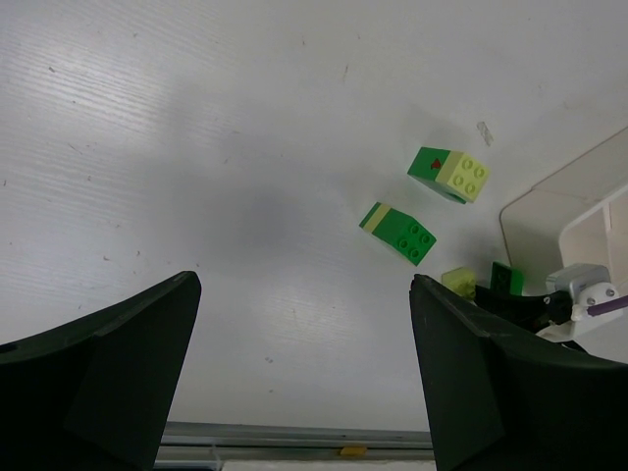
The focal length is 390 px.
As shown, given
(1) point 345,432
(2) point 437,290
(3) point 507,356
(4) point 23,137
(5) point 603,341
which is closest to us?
(3) point 507,356

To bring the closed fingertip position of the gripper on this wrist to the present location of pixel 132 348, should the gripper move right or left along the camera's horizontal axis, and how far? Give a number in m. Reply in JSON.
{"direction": "left", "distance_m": 0.041}

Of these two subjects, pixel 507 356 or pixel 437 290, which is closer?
pixel 507 356

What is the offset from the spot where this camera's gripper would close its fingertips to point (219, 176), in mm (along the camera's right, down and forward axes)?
(-77, -72, 189)

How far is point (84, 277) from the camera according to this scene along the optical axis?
0.325 metres

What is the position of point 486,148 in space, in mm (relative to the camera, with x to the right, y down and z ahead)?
(189, -100, 422)

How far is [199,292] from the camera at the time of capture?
150mm

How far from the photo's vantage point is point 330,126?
1.173 feet

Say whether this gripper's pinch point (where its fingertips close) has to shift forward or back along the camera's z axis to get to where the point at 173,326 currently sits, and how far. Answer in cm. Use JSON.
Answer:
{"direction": "back", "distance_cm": 2.4}

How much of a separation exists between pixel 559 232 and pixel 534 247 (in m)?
0.051

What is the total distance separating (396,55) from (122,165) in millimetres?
263

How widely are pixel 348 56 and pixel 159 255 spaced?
9.66 inches

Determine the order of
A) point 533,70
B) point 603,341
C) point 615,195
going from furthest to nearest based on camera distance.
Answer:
point 603,341
point 533,70
point 615,195

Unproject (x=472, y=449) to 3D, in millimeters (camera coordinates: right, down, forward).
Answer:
(36, 47, 86)

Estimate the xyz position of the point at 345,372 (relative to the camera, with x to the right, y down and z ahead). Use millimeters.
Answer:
(37, 155, 449)

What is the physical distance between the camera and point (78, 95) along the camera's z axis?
287mm

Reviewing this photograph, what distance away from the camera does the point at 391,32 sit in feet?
1.151

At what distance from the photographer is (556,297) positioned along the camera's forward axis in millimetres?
301

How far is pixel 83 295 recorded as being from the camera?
0.330 metres

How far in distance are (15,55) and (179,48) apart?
111 millimetres

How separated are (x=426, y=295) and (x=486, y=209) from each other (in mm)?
367

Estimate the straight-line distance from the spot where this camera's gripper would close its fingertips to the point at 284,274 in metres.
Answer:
0.238

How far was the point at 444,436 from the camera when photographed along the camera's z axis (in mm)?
106

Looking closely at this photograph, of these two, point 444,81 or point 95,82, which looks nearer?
point 95,82

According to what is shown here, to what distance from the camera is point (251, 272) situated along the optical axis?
0.374m

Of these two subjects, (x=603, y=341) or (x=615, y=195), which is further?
(x=603, y=341)

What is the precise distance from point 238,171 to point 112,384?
0.887 feet
